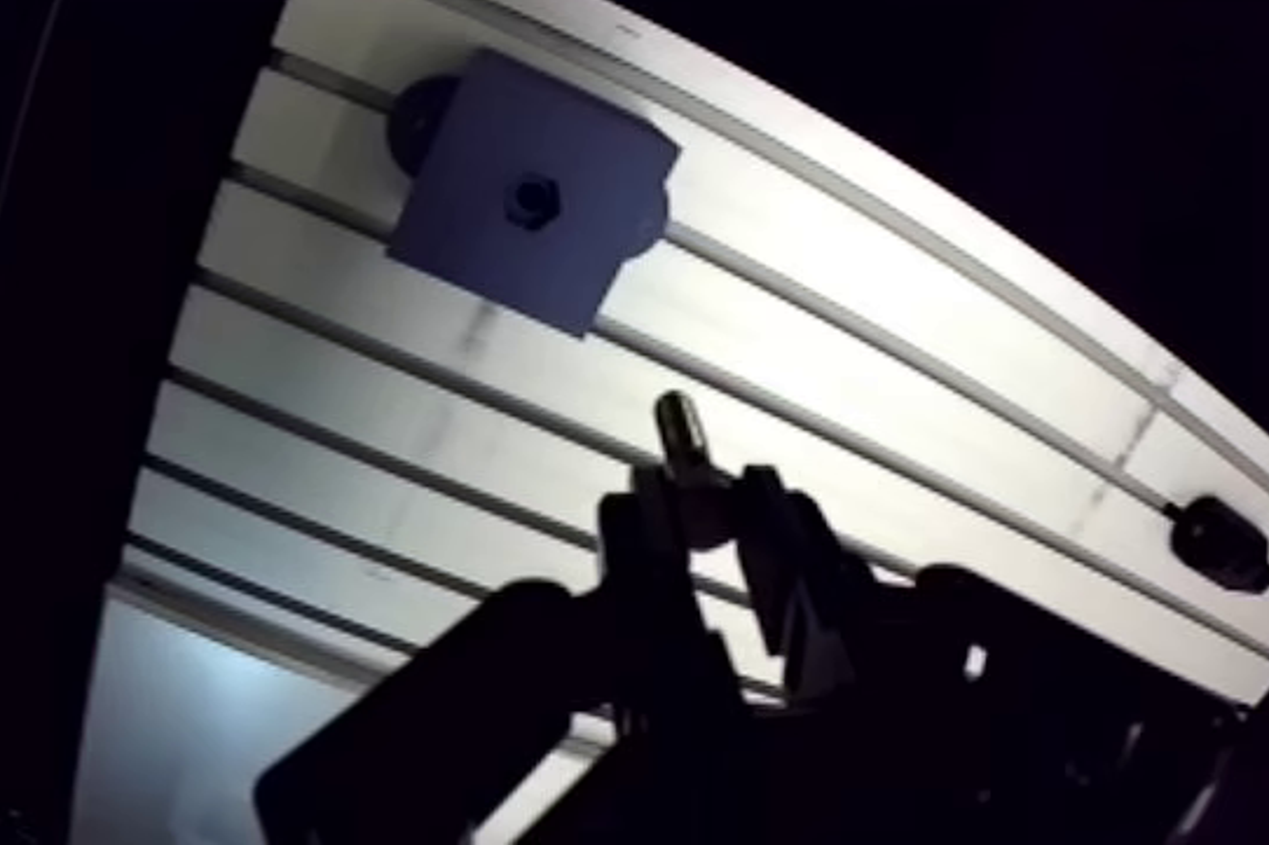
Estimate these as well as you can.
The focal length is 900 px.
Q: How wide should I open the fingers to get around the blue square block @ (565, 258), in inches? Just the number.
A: 3.0
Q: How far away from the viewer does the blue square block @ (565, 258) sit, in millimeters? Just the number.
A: 297
